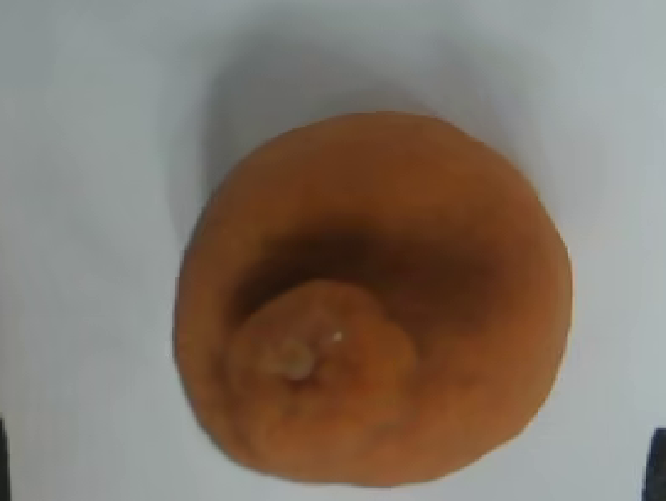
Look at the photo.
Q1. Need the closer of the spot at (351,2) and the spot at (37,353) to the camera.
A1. spot at (351,2)

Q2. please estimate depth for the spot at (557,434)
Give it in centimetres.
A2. 21.5

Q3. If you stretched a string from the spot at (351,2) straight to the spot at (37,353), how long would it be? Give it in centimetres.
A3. 13.3

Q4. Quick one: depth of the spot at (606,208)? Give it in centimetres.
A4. 20.3

